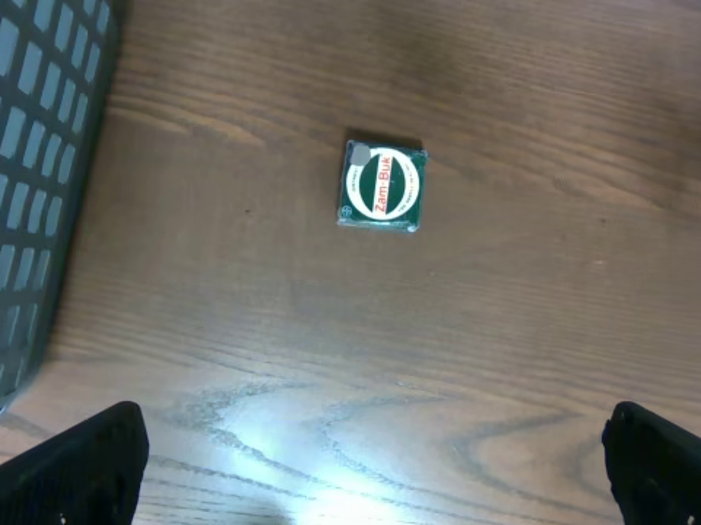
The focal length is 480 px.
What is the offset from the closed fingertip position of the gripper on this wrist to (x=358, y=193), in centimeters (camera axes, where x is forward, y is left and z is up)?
(26.5, -0.3, 8.6)

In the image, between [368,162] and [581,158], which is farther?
[581,158]

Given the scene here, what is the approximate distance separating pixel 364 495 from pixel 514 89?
1.166ft

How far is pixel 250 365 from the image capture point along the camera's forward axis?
0.37 meters

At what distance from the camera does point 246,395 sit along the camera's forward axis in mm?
369

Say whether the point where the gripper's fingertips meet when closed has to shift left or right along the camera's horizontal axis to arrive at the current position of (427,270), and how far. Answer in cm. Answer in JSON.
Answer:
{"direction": "right", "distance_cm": 5.9}

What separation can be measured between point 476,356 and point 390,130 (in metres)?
0.20

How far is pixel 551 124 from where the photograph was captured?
1.303 ft

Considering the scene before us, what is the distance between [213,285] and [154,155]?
113 millimetres

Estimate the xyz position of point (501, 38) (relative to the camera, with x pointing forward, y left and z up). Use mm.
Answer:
(401, -130, 193)

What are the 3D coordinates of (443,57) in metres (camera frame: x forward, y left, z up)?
(0.397, -0.078, 0.173)

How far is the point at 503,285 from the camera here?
38.5 cm

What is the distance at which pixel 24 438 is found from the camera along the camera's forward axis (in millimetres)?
359

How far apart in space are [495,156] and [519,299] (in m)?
0.12

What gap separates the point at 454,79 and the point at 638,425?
0.37m

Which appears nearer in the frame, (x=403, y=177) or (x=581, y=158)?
(x=403, y=177)

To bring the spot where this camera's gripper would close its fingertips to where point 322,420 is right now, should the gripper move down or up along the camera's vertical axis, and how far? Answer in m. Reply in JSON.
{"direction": "down", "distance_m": 0.090}

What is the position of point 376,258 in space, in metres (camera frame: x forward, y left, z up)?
(0.381, -0.021, 0.003)

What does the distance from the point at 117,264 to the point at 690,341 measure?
474 millimetres

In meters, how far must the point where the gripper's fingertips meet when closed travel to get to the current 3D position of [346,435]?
0.29

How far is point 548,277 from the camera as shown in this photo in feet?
1.27

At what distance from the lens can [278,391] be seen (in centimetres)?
37.1

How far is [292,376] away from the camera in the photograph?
37.2cm

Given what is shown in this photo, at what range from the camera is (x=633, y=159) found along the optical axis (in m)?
0.40
